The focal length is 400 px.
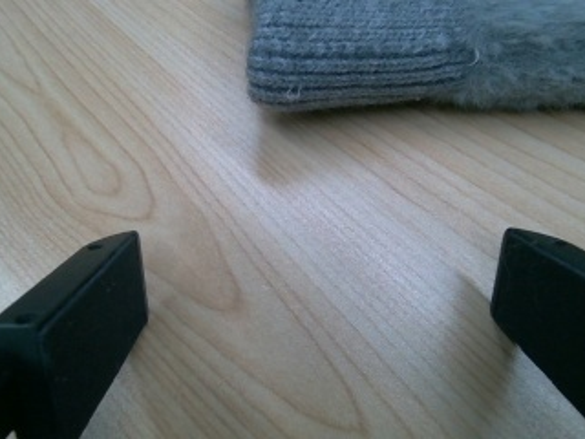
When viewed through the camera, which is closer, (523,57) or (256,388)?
(256,388)

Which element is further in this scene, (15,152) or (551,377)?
(15,152)

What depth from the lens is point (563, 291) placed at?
6.9 cm

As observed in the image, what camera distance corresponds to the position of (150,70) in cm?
13.9

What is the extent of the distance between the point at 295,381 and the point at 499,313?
4.9cm

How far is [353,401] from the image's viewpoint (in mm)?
90

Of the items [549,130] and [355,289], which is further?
[549,130]

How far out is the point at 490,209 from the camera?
11.6 centimetres

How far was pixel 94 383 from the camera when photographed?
0.213ft

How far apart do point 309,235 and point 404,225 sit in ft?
0.089

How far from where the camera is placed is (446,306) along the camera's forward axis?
102 millimetres

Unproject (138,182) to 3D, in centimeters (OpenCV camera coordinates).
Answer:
(-4.6, -1.1, 11.7)

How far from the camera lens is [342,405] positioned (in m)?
0.089

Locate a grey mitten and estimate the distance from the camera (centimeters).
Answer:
[361, 55], 10.9 centimeters

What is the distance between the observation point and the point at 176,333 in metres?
0.096

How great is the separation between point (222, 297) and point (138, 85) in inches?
3.24

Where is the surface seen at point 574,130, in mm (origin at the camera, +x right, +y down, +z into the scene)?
(91, -29, 129)

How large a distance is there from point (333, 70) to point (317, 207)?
38 millimetres
